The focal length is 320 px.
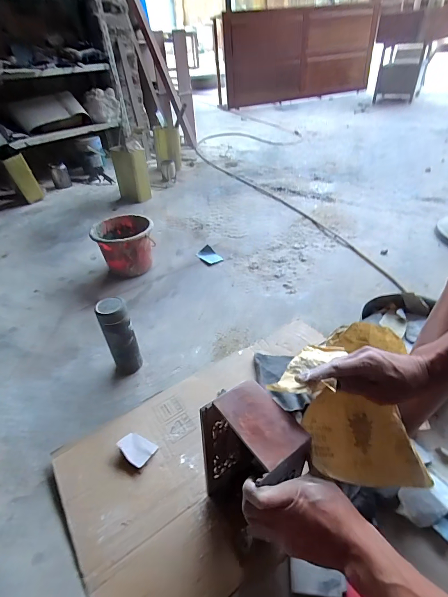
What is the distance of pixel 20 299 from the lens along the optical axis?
105.3 cm

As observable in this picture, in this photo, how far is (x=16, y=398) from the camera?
77.0 centimetres

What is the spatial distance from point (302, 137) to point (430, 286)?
191.4cm

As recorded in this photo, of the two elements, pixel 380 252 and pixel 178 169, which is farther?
pixel 178 169

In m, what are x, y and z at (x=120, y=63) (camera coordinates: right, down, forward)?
(-0.631, -1.431, 1.926)

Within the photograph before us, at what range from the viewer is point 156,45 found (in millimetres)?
2137

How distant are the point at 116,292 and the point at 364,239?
985mm

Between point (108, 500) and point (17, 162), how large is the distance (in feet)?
5.241

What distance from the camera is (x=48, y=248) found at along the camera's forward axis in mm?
1234

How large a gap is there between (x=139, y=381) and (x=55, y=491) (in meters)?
0.275

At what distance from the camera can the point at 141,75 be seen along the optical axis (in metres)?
2.118

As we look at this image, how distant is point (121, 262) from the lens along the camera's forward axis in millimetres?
1077

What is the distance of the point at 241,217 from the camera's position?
4.843ft

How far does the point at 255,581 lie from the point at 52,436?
49.2 cm

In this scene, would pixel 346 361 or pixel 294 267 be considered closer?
pixel 346 361

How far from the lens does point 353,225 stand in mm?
1380

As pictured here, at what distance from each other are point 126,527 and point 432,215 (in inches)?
64.81

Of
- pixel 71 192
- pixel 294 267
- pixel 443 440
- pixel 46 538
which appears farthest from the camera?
pixel 71 192

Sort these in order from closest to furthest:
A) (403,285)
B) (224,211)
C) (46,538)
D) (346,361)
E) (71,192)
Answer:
(346,361), (46,538), (403,285), (224,211), (71,192)

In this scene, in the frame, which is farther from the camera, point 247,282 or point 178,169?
point 178,169

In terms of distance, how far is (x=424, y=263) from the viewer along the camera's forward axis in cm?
113.4

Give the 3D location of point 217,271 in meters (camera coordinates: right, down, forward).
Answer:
(-0.025, -0.099, 1.163)

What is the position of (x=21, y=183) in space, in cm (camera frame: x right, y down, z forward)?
(-105.8, -60.2, 164.8)
